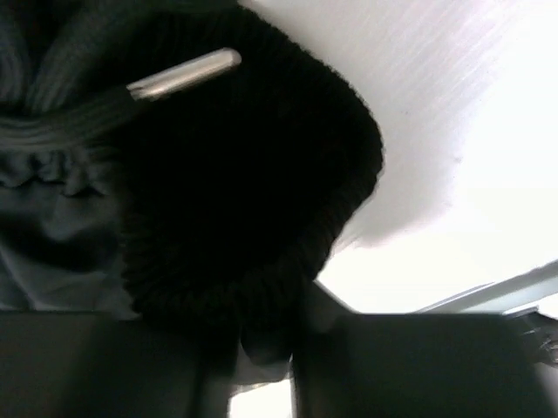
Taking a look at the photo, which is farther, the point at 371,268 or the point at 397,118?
the point at 371,268

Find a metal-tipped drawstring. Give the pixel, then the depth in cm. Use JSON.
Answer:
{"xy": [187, 72], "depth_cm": 7.7}

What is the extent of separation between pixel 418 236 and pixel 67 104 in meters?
0.123

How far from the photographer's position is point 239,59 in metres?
0.077

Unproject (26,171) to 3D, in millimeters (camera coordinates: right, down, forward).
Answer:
(-72, -12, 97)

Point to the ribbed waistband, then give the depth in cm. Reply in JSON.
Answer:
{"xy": [261, 174], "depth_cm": 9.3}

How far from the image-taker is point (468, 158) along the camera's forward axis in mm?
100

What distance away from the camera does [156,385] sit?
4.5 cm

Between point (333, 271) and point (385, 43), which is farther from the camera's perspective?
point (333, 271)

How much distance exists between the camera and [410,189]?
112mm

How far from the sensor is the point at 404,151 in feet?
0.325

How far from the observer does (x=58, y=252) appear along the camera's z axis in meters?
0.116

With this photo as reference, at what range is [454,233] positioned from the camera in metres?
0.132

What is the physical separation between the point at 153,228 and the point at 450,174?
89mm

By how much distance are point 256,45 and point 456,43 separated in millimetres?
43

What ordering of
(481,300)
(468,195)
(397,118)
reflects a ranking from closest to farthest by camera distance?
(397,118) → (468,195) → (481,300)

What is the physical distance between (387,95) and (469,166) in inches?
1.54

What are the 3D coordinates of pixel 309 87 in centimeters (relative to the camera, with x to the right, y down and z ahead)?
(0.7, -3.1, 8.2)

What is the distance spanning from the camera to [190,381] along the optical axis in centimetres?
5.7
